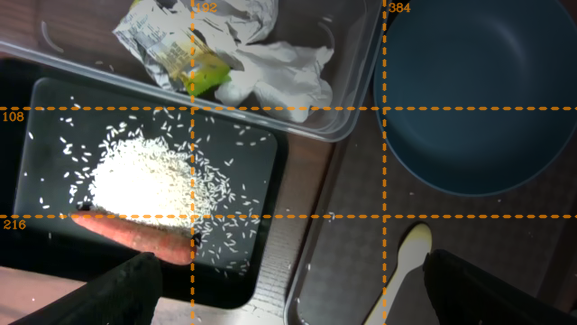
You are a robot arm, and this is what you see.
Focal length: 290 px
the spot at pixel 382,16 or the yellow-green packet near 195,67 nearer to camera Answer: the spot at pixel 382,16
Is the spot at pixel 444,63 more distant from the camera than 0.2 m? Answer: yes
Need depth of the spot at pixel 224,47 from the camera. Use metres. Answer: around 0.266 m
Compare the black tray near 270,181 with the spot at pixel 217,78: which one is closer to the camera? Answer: the spot at pixel 217,78
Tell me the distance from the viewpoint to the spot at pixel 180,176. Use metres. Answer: around 0.303 m
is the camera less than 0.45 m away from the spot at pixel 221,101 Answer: yes
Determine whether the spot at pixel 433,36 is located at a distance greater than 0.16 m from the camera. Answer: yes
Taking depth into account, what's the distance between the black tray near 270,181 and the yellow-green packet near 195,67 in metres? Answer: around 0.133 m
